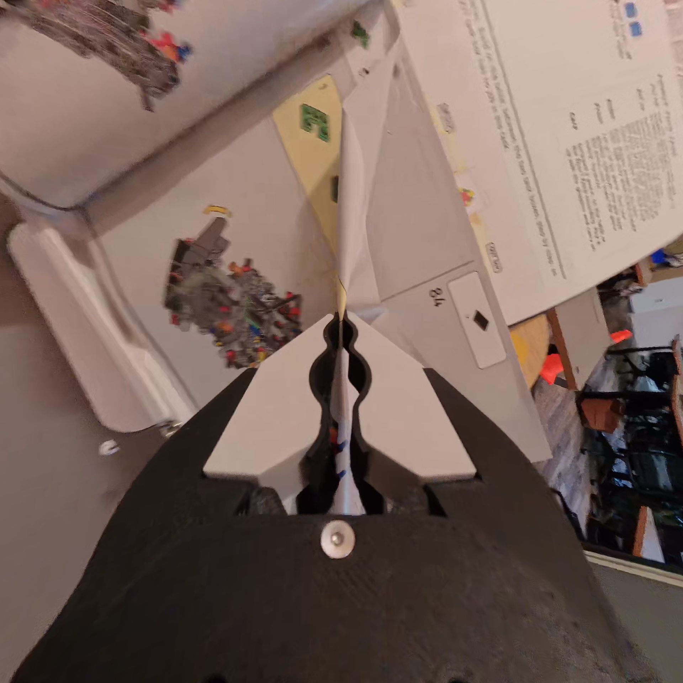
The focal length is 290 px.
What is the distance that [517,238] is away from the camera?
15.4 cm

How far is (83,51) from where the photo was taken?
0.119 meters

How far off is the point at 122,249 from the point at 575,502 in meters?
4.084

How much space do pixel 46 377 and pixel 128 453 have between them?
0.336ft

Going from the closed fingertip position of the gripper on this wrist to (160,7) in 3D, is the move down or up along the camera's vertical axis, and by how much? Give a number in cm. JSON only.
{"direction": "up", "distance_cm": 11.7}

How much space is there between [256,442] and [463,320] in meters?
0.130

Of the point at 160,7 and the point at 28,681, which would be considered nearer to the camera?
the point at 28,681

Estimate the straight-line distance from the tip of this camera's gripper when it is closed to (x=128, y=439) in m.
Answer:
0.287

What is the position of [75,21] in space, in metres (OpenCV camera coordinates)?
(-0.109, -0.132, 0.118)

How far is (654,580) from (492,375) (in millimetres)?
492

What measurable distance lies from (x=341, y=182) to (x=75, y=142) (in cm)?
12.0

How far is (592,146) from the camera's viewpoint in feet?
0.521

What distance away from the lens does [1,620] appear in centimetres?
23.2

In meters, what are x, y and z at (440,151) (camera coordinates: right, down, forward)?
(0.050, -0.095, 0.143)

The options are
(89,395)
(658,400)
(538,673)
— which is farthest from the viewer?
(658,400)

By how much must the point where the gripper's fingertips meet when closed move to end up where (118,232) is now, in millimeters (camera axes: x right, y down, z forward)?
(-121, -44, 2)

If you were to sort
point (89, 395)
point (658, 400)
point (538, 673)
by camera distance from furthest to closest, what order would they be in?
point (658, 400), point (89, 395), point (538, 673)

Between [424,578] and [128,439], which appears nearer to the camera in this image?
[424,578]

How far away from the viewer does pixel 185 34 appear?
11.5 cm

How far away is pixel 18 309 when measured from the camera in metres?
0.261

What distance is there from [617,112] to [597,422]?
4164mm

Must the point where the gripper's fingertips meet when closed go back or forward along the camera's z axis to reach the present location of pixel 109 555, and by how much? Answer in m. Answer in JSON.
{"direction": "back", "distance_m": 0.102}

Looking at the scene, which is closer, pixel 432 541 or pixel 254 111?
pixel 432 541

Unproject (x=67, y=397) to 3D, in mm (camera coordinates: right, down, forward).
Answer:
(-261, 54, 272)

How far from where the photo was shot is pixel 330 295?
15.7cm

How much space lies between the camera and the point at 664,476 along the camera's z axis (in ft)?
9.430

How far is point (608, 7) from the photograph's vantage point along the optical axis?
159 millimetres
